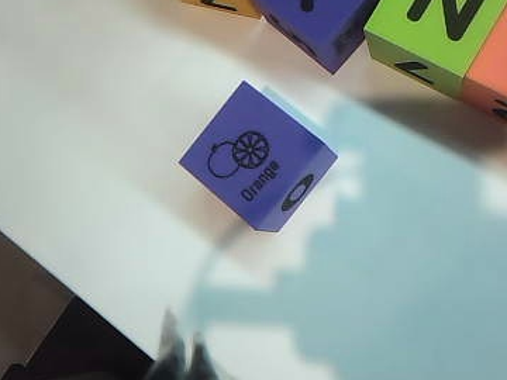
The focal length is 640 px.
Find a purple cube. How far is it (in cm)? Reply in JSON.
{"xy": [261, 162], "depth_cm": 30.6}
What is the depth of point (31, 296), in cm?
131.2
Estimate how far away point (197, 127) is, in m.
0.37
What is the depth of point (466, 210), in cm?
32.6
